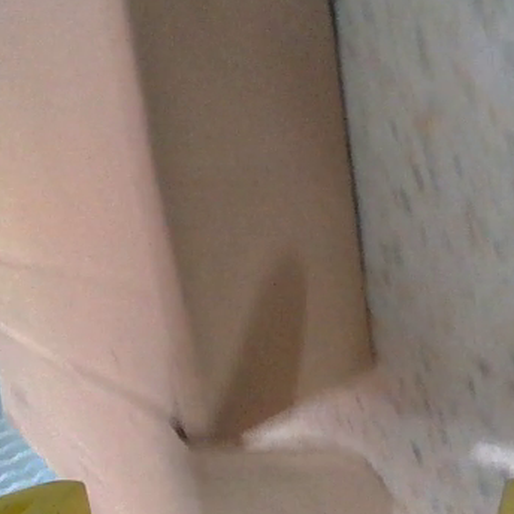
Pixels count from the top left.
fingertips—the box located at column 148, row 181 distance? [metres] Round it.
approx. 0.06 m
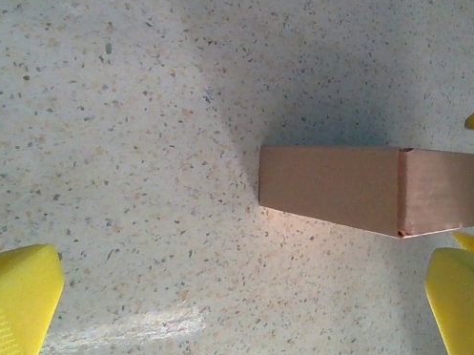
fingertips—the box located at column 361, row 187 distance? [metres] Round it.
approx. 0.11 m
